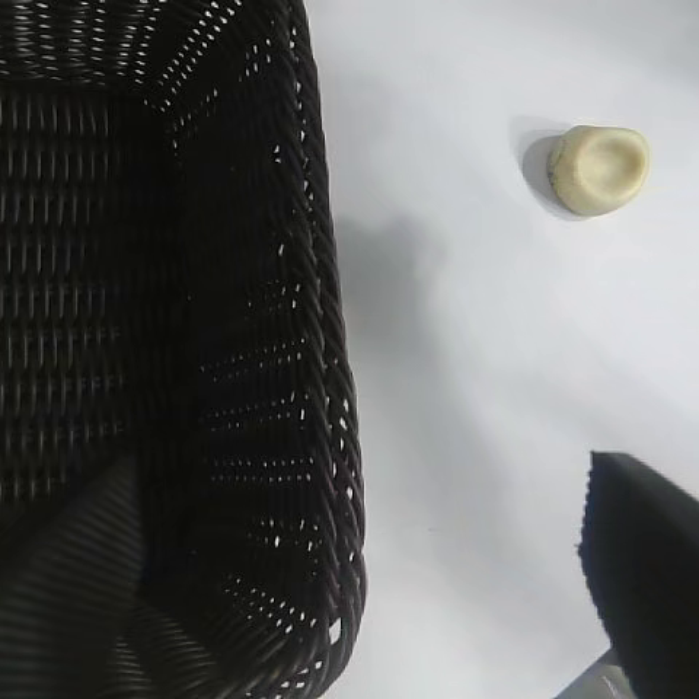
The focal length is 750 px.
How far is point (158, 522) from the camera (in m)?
0.338
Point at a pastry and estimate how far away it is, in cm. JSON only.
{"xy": [602, 166], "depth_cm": 49.9}
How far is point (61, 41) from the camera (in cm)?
35.4
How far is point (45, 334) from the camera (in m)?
0.335
